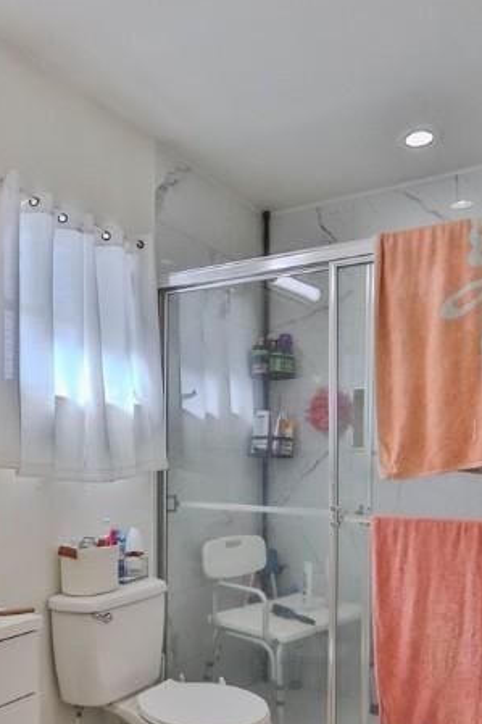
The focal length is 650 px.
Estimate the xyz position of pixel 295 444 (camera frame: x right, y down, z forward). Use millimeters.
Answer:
(210, 328, 2570)

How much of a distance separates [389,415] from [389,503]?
0.37 m

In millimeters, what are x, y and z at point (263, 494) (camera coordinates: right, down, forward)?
(88, 533, 2588)

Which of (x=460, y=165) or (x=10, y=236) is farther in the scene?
(x=460, y=165)

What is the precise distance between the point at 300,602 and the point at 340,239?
1.75 meters

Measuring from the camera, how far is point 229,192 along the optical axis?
320cm

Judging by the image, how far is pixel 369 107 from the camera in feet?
8.30

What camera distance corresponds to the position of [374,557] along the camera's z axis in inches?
80.2

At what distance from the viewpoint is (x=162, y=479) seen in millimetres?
2547

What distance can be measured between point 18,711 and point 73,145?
1.78m

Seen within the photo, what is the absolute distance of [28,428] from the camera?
1.85 m

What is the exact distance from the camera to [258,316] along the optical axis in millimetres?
2739

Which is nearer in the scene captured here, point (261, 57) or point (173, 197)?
point (261, 57)

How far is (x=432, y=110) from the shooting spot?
2563 millimetres

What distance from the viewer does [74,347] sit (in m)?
2.06

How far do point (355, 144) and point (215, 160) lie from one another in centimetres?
57

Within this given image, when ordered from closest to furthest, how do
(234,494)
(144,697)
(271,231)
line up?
(144,697)
(234,494)
(271,231)

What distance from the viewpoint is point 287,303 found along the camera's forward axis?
8.71 ft

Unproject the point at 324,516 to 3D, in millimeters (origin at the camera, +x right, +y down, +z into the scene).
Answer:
(291, 546, 2275)

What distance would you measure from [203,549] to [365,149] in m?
1.73

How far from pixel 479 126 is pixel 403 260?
0.93 metres

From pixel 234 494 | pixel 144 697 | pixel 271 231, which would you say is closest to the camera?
pixel 144 697

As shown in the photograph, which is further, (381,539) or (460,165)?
(460,165)
